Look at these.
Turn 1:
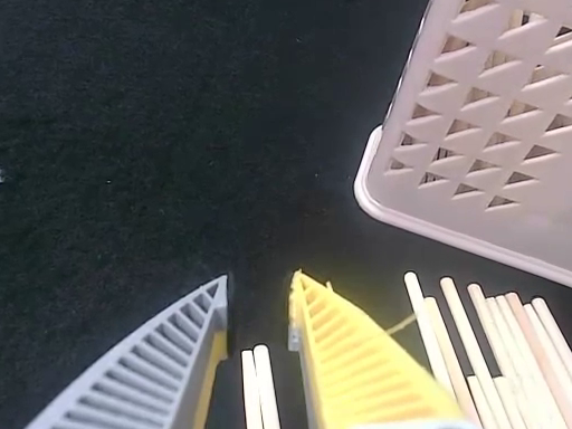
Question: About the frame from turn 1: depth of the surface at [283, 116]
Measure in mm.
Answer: Around 284 millimeters.

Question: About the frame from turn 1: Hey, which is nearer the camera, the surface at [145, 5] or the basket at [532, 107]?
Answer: The closer one is the basket at [532, 107].

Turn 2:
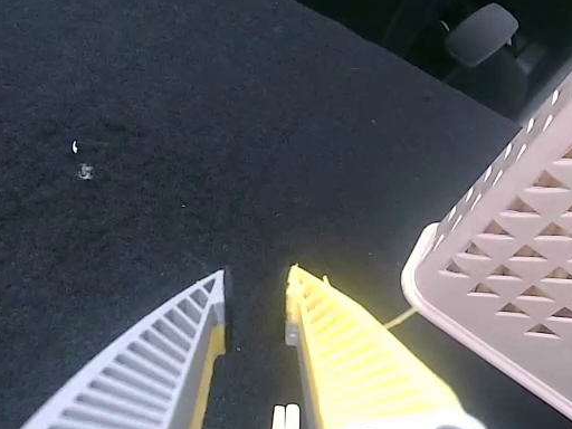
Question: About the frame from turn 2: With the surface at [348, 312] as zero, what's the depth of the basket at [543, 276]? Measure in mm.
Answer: The basket at [543, 276] is 100 millimeters farther back.

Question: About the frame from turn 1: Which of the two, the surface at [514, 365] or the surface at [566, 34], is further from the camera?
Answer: Farther: the surface at [514, 365]

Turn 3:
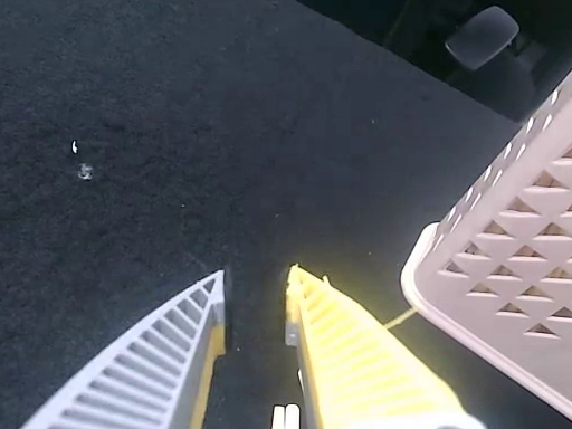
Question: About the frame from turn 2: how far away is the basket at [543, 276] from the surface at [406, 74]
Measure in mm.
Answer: approx 241 millimeters

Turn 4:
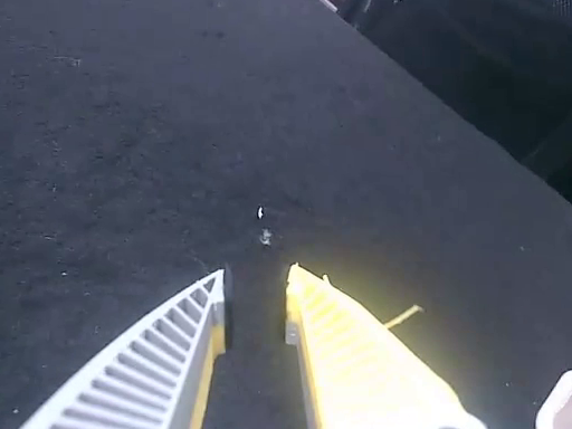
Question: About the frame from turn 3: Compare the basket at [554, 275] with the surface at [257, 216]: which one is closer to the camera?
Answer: Closer: the basket at [554, 275]

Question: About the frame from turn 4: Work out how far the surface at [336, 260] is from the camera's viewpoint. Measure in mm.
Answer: Roughly 280 millimeters from the viewpoint.

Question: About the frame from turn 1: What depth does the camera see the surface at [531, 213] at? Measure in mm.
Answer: Roughly 219 millimeters.

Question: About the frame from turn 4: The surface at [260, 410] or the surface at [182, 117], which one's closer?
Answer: The surface at [260, 410], by the look of it.

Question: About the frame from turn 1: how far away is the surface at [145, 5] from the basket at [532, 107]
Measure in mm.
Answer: I get 252 millimeters.

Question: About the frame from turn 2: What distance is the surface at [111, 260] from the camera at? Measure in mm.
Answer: It's about 220 millimeters away.

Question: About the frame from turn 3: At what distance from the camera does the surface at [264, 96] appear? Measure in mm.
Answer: 329 millimeters from the camera.

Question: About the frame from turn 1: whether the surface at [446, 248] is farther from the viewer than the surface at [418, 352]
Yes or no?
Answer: yes

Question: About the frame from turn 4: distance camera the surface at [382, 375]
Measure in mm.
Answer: 94 millimeters, roughly.

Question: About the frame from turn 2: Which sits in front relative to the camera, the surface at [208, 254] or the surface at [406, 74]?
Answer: Looks like the surface at [208, 254].

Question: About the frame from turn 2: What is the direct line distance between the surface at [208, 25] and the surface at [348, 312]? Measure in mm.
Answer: I get 297 millimeters.

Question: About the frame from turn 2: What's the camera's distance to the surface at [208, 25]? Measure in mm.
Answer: About 358 millimeters from the camera.

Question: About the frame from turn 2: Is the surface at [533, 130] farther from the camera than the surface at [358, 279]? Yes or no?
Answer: no

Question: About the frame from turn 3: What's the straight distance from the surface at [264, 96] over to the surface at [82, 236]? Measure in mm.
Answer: ~156 millimeters

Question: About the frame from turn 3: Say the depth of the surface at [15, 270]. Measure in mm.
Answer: Around 203 millimeters.

